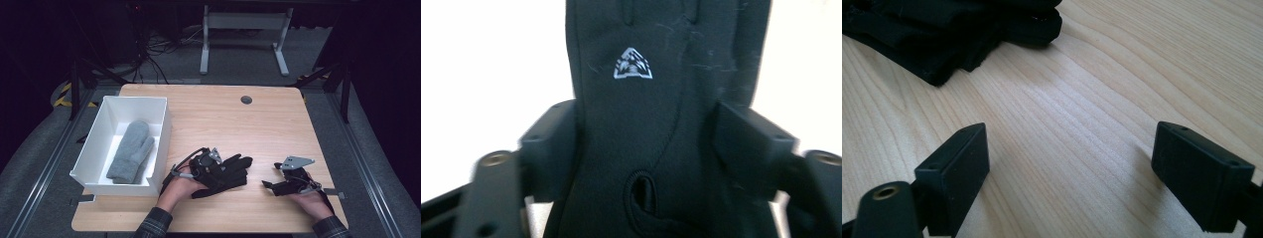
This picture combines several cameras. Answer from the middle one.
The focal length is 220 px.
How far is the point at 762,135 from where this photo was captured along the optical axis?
0.249ft

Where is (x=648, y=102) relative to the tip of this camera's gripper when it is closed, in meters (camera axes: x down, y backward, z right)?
(-0.004, -0.002, 0.004)

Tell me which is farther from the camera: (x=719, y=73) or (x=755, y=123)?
(x=719, y=73)

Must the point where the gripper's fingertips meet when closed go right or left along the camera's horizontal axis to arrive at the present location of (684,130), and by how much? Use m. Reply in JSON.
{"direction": "right", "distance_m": 0.022}

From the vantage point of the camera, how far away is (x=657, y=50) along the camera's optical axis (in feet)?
0.372

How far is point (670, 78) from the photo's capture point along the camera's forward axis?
0.374 ft

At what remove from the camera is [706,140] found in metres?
0.111

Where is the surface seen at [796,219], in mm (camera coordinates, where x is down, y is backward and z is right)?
(31, -65, 50)

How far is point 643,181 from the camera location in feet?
0.324

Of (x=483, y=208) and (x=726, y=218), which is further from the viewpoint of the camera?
(x=726, y=218)

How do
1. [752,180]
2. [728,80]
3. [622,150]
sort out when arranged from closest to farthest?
1. [752,180]
2. [622,150]
3. [728,80]

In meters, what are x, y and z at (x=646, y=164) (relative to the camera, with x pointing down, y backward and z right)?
(0.021, -0.100, 0.007)

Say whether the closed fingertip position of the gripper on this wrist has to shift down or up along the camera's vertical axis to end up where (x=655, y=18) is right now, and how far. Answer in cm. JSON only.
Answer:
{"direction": "up", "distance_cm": 5.0}

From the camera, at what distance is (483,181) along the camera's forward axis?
0.199 feet

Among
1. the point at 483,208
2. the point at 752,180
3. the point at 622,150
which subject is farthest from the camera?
the point at 622,150

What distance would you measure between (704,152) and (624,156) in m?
0.040

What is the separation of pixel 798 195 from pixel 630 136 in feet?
0.216

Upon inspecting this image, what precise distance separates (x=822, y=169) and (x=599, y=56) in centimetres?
10.0

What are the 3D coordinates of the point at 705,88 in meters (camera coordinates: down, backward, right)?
(-0.017, -0.118, 0.040)

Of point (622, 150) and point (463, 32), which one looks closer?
point (622, 150)

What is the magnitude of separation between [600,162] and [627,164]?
0.51 inches

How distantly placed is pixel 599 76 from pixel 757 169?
0.264ft

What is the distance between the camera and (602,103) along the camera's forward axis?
0.357ft

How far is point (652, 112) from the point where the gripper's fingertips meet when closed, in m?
0.006

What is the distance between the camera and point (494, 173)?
0.064 m

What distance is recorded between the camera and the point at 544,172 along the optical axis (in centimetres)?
7.7
